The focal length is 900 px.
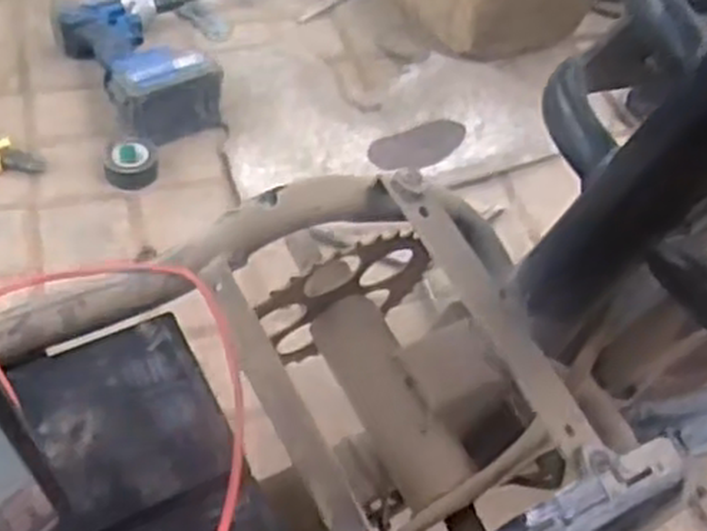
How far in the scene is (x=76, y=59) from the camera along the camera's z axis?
1047 mm

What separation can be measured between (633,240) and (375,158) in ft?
1.988

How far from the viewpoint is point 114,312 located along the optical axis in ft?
1.534

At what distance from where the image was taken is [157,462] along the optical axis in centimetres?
43.5

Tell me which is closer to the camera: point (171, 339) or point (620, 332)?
point (171, 339)

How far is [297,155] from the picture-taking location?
0.967 metres

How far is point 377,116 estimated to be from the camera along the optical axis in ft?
3.350

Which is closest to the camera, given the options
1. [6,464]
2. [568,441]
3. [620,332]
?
[6,464]

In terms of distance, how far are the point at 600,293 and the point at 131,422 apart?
234 millimetres

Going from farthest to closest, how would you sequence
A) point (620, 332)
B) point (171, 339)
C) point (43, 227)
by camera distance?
point (43, 227) → point (620, 332) → point (171, 339)

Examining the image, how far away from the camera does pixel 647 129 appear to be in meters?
0.371

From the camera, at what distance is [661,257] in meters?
0.382

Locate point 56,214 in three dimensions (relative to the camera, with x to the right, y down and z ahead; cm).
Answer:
(-29.6, -5.1, 89.1)

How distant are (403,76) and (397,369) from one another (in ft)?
2.033

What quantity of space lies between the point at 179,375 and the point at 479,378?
15.3 centimetres

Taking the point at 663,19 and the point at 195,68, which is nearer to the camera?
the point at 663,19

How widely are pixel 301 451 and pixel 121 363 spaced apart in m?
0.112

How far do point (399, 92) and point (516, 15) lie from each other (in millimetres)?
188

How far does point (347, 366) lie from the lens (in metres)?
0.472

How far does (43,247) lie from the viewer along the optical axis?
0.854 metres

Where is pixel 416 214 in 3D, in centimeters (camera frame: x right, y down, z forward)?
(3.2, -2.6, 46.3)

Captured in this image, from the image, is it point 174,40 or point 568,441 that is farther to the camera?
point 174,40

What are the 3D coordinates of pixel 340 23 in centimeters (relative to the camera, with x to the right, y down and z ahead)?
(-1.7, -31.0, 115.9)
